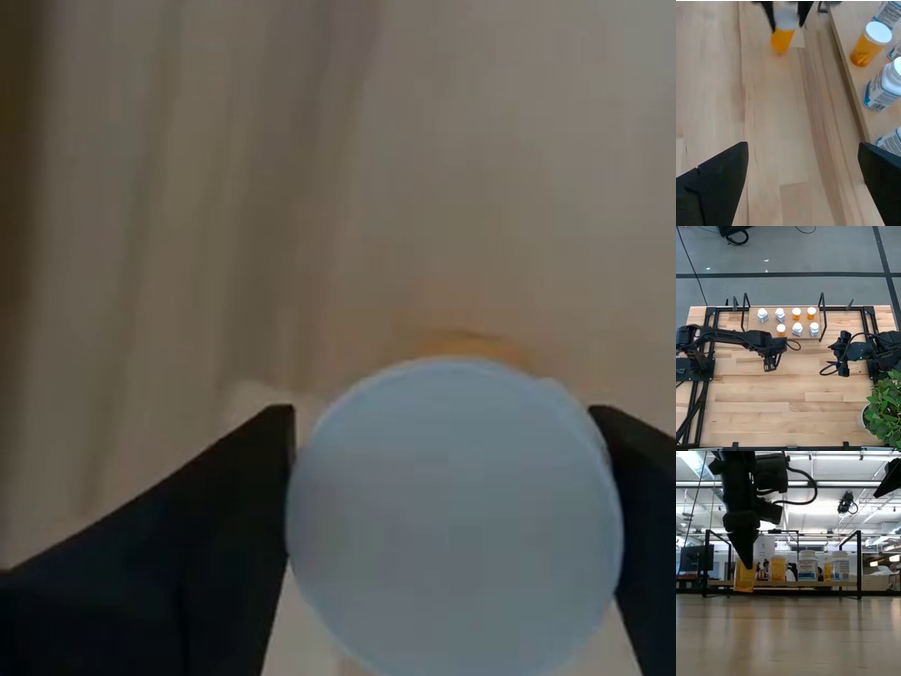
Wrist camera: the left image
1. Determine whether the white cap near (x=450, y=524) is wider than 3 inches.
No.
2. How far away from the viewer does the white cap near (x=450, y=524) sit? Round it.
3 inches.
